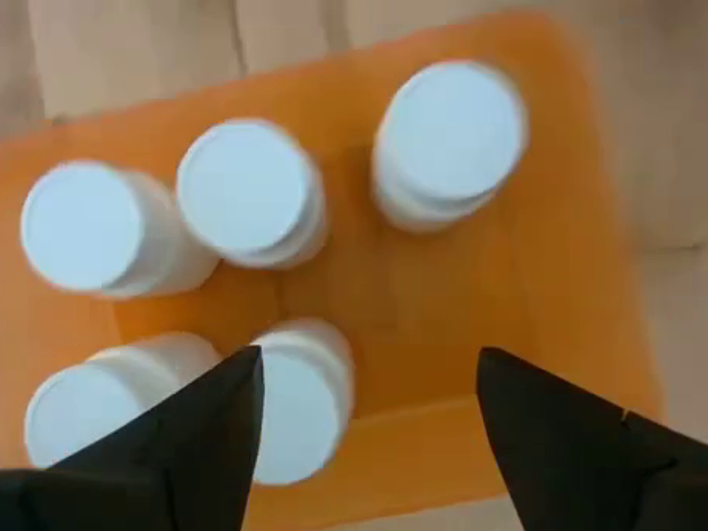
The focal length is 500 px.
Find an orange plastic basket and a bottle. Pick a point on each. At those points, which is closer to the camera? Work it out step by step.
Orange plastic basket: at (554, 293), depth ≈ 19.7 cm
Bottle: at (450, 130), depth ≈ 12.8 cm
Comparison: 12.8 < 19.7
Closer: bottle
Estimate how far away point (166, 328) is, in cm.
20.8
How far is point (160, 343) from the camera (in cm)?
18.0
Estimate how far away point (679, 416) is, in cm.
19.5
